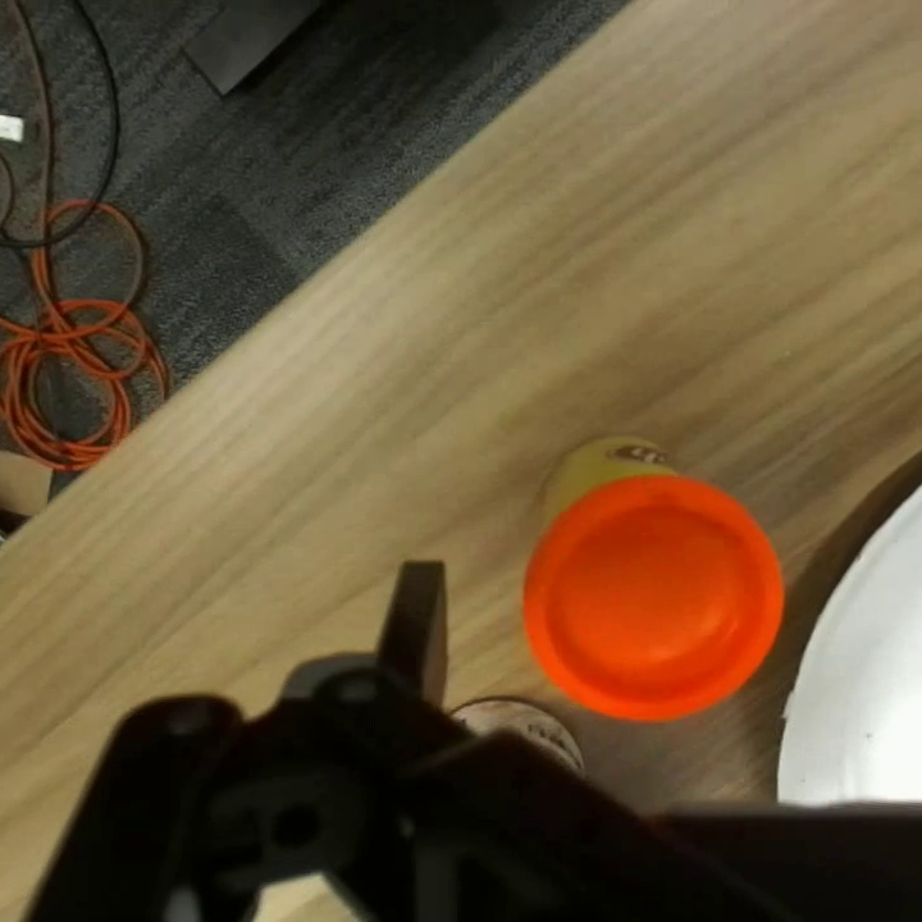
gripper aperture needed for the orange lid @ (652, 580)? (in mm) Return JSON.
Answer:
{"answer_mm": 50}
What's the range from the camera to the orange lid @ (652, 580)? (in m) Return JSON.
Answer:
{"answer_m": 0.183}
